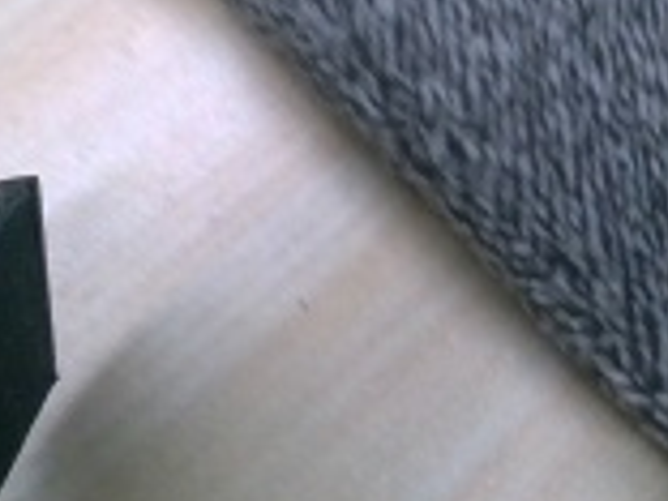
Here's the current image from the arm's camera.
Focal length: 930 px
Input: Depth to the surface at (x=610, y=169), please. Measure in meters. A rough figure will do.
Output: Approximately 0.10 meters.
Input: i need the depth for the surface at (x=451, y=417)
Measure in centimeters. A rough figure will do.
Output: It's 11 centimeters away.
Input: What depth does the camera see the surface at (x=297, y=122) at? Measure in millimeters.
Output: 120 millimeters or so.
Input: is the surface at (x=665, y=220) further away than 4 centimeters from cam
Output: yep
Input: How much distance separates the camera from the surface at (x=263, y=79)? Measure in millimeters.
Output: It's roughly 121 millimeters from the lens.
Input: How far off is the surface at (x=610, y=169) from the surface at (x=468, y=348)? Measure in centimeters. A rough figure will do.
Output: Straight line: 3 centimeters.
